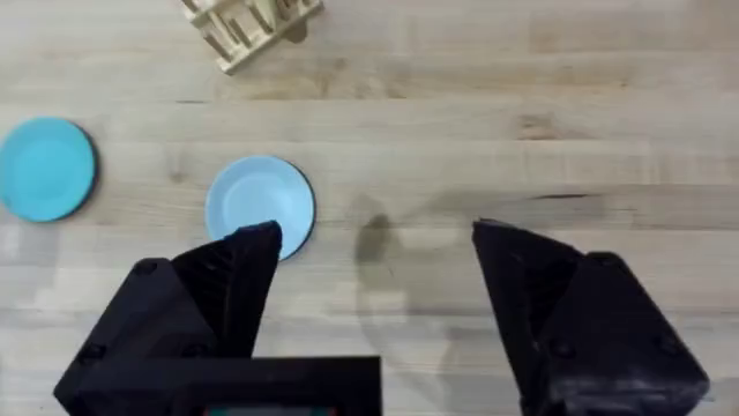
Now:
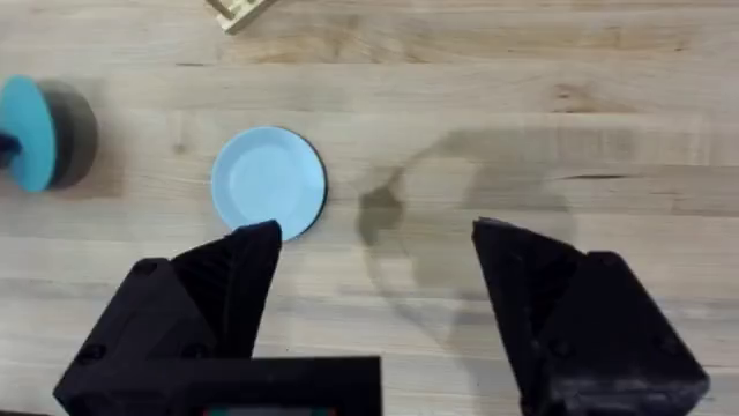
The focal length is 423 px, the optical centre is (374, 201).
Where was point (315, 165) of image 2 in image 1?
[305, 191]
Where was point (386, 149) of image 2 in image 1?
[370, 175]
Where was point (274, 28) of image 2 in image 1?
[268, 69]
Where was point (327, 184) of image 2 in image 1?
[315, 207]
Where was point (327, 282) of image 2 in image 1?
[315, 302]
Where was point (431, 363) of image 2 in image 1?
[417, 381]
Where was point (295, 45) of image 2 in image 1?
[287, 84]
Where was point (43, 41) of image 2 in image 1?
[54, 82]
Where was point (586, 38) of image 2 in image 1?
[543, 76]
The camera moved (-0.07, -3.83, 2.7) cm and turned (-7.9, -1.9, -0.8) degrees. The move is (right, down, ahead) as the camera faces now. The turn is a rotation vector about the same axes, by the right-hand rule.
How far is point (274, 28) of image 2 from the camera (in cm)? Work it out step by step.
In image 1: (268, 69)
Lens distortion: small
Without the rotation = (268, 69) rotated by (7.9, 1.9, 0.8) degrees = (280, 2)
Disparity in y = 2 - 28 = -26 px
Pixels from centre = 2 - 201 = -199 px
Depth = (focal length * move down - pixels from centre * move ahead) / disparity = (423 * (-3.83) - (-199) * 2.7) / (-26) = (-1620.09 - (-537.3)) / (-26) = -1082.79 / (-26) = 41.6 cm
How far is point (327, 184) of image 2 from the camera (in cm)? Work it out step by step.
In image 1: (315, 207)
Lens distortion: small
Without the rotation = (315, 207) rotated by (7.9, 1.9, 0.8) degrees = (329, 148)
Disparity in y = 148 - 184 = -36 px
Pixels from centre = 148 - 201 = -53 px
Depth = (focal length * move down - pixels from centre * move ahead) / disparity = (423 * (-3.83) - (-53) * 2.7) / (-36) = (-1620.09 - (-143.1)) / (-36) = -1476.99 / (-36) = 41.0 cm
